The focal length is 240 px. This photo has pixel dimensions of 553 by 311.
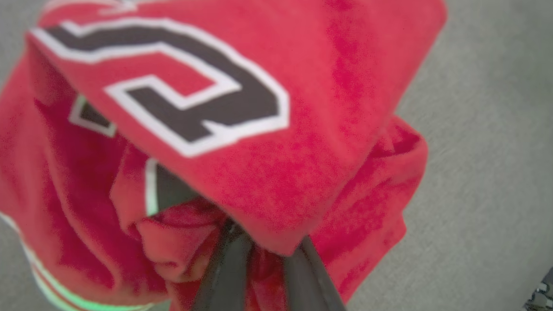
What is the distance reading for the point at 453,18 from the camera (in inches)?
8.74

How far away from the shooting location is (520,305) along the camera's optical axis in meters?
0.177

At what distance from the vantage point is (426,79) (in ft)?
0.647

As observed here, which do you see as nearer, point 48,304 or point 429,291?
point 48,304

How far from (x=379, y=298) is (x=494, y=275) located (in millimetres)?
101

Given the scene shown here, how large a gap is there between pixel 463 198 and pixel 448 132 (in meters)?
0.052

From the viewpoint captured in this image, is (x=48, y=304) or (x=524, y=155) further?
(x=524, y=155)

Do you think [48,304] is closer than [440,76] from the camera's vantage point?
Yes

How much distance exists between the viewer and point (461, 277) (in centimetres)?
17.2

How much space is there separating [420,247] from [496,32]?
8.92 inches

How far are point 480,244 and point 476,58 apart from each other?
0.161 m

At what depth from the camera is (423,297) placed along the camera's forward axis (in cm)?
16.3

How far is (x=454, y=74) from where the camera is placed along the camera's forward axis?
205 millimetres

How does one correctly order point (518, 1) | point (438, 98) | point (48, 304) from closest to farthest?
1. point (48, 304)
2. point (438, 98)
3. point (518, 1)

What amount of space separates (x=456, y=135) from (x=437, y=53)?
7.4 centimetres

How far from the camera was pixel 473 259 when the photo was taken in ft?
0.581

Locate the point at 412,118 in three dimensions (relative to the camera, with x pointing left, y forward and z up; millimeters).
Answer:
(-105, 187, 29)

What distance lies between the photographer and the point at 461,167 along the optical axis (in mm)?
188

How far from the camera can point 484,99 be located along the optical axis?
20.7 centimetres

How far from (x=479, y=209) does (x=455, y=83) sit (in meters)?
0.104

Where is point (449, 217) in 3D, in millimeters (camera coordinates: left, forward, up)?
(-127, 178, -46)

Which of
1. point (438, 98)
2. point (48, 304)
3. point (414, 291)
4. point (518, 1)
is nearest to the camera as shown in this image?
point (48, 304)

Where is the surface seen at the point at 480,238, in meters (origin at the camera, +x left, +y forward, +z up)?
(-0.154, 0.181, -0.063)
